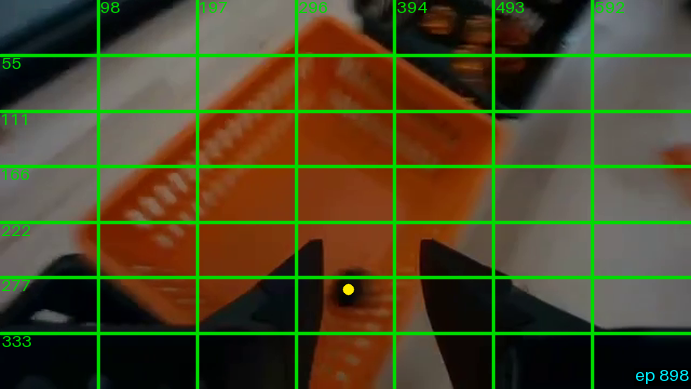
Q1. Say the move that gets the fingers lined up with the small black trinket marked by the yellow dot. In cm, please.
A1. left 1.0 and down 4.2

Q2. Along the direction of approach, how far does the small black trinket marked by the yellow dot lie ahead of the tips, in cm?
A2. 4.5

